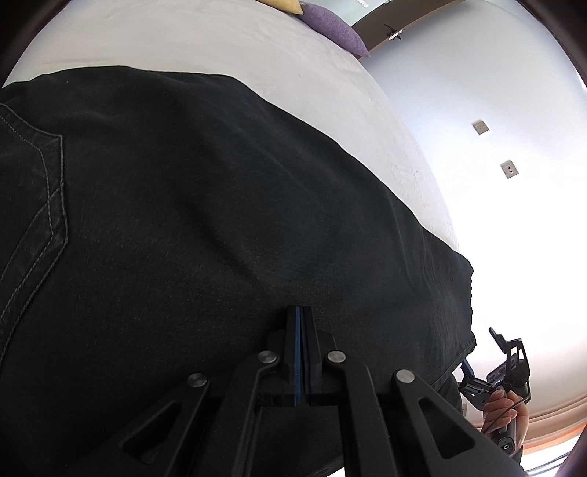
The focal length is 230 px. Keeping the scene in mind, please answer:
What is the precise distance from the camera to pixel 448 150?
1.230m

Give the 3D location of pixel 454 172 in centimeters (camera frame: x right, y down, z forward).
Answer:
(110.1, -56.2, 120.6)

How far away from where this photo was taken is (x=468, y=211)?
1144mm

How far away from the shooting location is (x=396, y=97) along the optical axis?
1.520 metres

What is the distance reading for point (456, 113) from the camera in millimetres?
1132

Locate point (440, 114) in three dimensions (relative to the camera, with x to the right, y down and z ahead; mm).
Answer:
(1123, -1070, 1232)

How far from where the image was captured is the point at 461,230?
118.1 cm

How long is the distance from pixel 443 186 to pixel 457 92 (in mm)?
851

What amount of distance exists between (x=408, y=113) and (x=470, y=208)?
3.090 ft

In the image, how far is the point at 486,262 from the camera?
41.01 inches

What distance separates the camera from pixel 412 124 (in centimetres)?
143.1

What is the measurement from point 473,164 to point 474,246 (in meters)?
0.561

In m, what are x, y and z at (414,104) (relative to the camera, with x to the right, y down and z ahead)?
(1.000, -1.249, 1.393)

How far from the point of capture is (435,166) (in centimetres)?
131.7

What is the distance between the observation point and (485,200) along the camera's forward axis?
104.0 cm

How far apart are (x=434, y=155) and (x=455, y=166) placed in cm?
18.5
